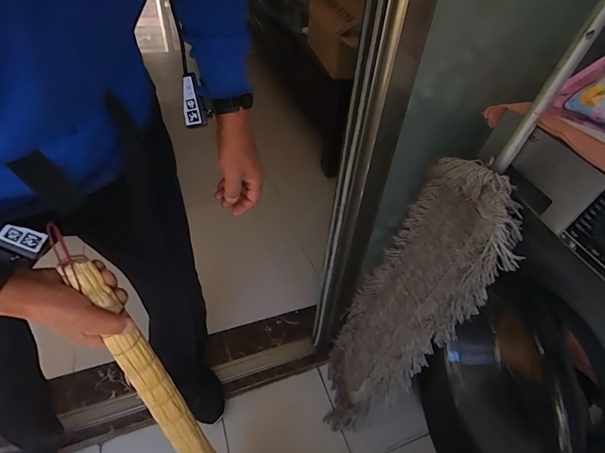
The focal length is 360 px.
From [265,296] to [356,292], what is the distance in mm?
394

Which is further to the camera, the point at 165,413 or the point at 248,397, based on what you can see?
the point at 248,397

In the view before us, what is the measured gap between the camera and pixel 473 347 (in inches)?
29.36

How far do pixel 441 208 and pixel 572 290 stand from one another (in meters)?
0.24

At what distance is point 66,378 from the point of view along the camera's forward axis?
3.340 ft

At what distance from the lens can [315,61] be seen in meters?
2.01

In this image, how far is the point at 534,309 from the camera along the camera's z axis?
57.3 cm

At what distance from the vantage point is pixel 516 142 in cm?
56.5

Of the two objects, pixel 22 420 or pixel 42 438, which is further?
pixel 42 438

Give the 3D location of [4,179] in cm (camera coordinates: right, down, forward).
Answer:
(-30.9, -4.9, 38.5)

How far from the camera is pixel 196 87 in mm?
487

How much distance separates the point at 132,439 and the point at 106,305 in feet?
2.47

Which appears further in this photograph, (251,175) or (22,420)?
(22,420)

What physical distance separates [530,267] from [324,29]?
1223mm

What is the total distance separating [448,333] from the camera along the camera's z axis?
0.67m

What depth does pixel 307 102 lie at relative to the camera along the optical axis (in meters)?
2.03

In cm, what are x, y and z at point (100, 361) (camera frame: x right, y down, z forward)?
(-60.0, 40.2, 109.1)

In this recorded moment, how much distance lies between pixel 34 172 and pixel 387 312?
0.68m

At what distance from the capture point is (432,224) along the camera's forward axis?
67.6 centimetres

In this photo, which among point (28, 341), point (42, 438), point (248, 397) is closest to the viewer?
point (28, 341)

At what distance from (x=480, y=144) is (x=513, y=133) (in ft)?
0.24

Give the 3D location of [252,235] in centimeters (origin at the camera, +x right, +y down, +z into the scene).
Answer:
(-18.1, 3.2, 132.6)

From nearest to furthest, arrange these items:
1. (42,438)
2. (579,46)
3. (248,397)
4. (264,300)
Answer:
(579,46)
(42,438)
(248,397)
(264,300)
